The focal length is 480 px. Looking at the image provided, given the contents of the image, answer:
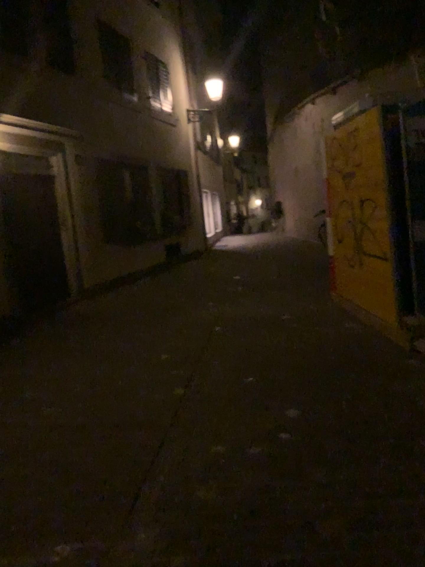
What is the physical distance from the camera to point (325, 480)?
2.50m

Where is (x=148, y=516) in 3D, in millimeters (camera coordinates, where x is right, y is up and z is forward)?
(-318, -1201, 2400)

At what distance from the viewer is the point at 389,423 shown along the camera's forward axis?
118 inches

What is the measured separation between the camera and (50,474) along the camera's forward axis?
288 centimetres

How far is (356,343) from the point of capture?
4652 mm

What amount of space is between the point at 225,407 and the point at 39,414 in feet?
4.81

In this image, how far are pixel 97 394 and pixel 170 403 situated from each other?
71cm

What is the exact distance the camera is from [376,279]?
16.1ft

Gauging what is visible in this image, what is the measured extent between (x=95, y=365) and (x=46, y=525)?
2.46m

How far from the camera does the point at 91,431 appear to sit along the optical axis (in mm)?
3385

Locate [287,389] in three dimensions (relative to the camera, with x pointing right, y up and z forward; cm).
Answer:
(60, -89, 377)

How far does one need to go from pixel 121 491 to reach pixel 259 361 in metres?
2.18

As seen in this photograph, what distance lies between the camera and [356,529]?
211cm

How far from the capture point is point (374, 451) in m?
2.70

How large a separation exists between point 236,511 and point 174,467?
1.94 feet

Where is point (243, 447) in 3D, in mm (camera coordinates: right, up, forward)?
(198, -1053, 2953)

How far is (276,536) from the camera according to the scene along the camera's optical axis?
6.98ft
